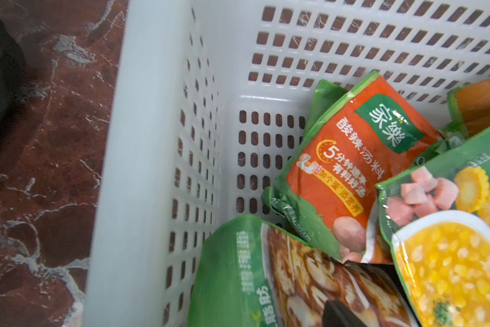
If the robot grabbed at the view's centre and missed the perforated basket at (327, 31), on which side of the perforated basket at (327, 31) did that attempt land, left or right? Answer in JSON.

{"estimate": "left"}

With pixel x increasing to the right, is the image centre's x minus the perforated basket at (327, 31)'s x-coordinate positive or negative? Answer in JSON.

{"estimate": "negative"}

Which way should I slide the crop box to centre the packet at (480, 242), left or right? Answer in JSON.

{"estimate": "right"}

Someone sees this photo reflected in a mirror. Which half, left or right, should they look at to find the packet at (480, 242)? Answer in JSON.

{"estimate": "left"}

